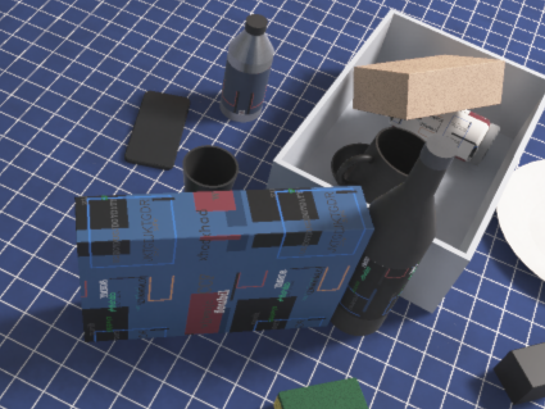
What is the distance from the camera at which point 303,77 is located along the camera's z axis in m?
1.193

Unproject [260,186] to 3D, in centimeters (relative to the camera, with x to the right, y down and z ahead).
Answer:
(-1.7, -2.5, 103.2)

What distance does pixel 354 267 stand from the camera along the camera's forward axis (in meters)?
0.803

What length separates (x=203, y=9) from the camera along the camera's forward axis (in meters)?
1.262

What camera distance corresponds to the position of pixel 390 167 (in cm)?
91.7

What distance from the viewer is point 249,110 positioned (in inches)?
42.96

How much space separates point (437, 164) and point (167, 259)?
0.909 ft

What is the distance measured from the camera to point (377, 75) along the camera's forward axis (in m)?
0.996

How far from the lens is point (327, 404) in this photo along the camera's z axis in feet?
2.628

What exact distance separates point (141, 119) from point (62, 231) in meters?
0.227

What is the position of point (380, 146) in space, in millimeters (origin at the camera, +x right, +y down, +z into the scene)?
(142, -76, 993)

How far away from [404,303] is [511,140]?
37.6 cm

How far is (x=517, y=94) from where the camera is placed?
112.5 cm

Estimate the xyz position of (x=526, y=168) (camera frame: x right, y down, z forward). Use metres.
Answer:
(0.370, -0.051, 1.111)

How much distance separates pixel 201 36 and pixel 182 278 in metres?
0.581

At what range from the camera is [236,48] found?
1.023m
